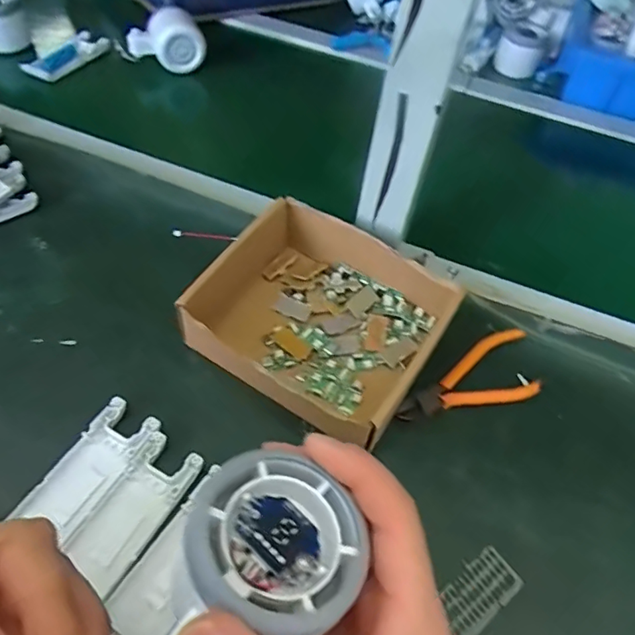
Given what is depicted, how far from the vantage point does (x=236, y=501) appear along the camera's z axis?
172mm

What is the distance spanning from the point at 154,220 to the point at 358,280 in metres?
0.194

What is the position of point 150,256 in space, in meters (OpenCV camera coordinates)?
(-0.143, -0.052, 0.451)

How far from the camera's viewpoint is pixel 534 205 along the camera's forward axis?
781 millimetres

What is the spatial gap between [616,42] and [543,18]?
105mm

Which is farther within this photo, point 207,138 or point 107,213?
point 207,138

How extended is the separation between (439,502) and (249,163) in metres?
0.917

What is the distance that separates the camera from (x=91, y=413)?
1.161ft

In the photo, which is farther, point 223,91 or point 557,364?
point 223,91

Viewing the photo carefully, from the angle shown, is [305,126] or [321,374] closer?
[321,374]

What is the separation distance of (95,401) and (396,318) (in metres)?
0.228

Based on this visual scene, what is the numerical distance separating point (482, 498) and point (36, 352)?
33.5cm

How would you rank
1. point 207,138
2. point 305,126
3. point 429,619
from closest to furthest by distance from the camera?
point 429,619 → point 207,138 → point 305,126

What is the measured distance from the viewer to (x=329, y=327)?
1.352 feet

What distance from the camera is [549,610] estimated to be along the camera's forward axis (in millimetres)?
316

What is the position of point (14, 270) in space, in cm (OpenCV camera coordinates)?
(-25.1, -3.9, 43.8)

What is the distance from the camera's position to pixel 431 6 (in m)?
0.296

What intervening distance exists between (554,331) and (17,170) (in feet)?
1.653

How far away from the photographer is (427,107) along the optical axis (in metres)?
0.339

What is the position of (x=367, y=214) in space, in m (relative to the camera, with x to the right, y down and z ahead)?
(0.040, -0.082, 0.422)

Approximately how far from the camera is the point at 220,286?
1.315ft

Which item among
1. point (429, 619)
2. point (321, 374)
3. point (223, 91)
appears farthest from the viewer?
point (223, 91)

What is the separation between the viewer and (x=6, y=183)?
487 millimetres
